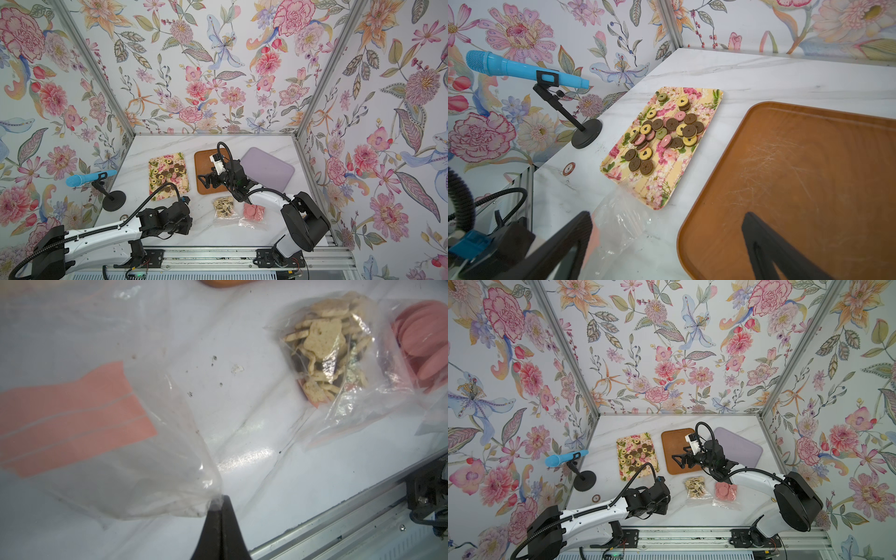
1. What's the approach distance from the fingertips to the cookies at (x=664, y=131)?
~273 millimetres
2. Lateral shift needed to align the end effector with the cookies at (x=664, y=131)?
8 millimetres left
